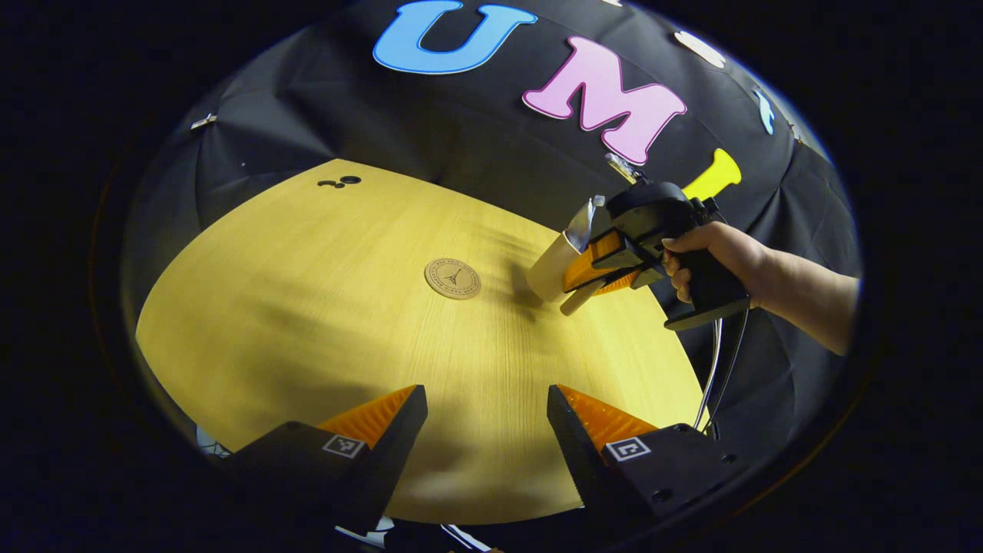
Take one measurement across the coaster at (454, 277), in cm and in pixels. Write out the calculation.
Actual span: about 9.5 cm
Edge pixels: (426, 265), (478, 291)
Apparent span = sqrt((478 - 426)^2 + (291 - 265)^2) = 58 px
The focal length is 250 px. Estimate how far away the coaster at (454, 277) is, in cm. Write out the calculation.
Distance from the camera = focal length * actual span / apparent span = 250 * 9.5 / 58 = 40.9 cm
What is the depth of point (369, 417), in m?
0.10
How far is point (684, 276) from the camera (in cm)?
20.6
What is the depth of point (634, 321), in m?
0.53
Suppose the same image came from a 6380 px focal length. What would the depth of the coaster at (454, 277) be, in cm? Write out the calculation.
Distance from the camera = focal length * actual span / apparent span = 6380 * 9.5 / 58 = 1045.0 cm
